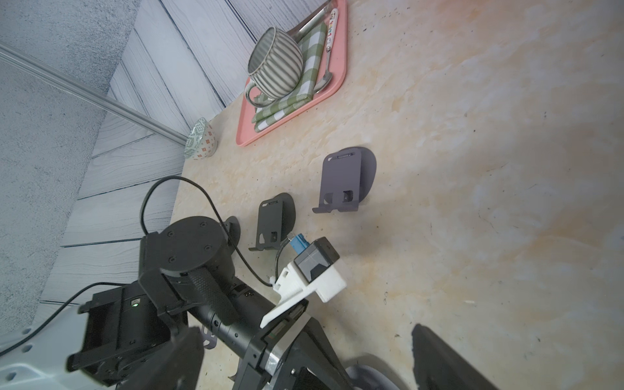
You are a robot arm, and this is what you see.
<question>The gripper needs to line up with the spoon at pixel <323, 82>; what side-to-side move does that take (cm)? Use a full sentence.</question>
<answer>The side offset from the fingertips to the spoon at pixel <323, 82> works out to 2.4 centimetres right.</answer>
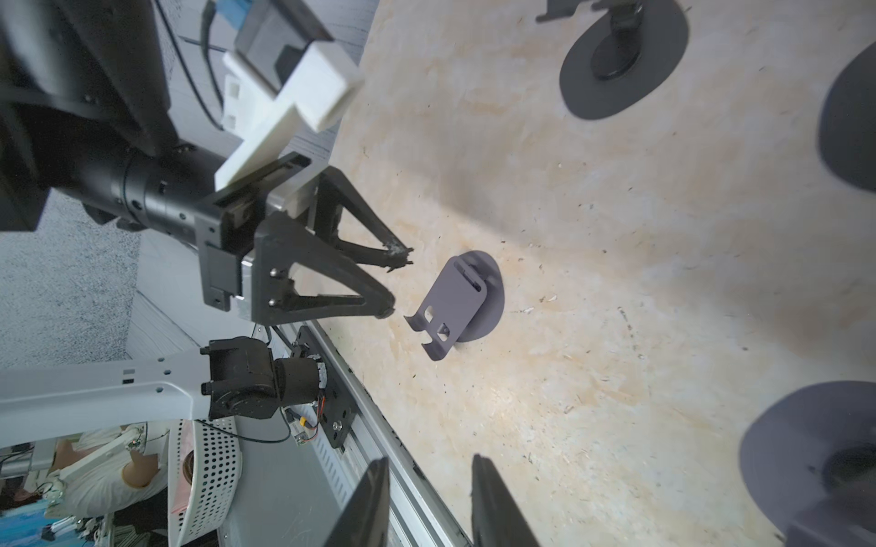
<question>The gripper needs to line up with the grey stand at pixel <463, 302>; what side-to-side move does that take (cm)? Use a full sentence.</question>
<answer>The side offset from the fingertips to the grey stand at pixel <463, 302> works out to 2.7 centimetres right.</answer>
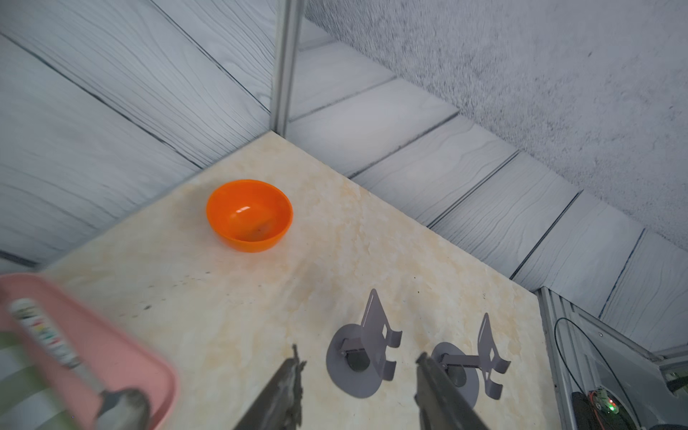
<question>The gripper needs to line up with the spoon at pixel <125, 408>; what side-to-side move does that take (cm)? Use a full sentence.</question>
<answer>The side offset from the fingertips to the spoon at pixel <125, 408> works out to 20.3 centimetres left.</answer>
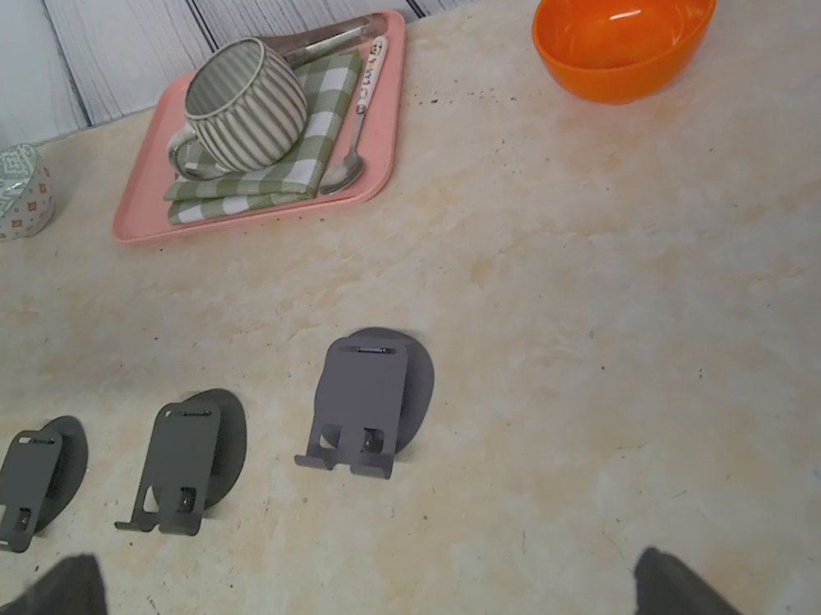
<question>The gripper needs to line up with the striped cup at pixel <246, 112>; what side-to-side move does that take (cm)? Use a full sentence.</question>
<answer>The side offset from the fingertips to the striped cup at pixel <246, 112> works out to 10.3 centimetres left.</answer>
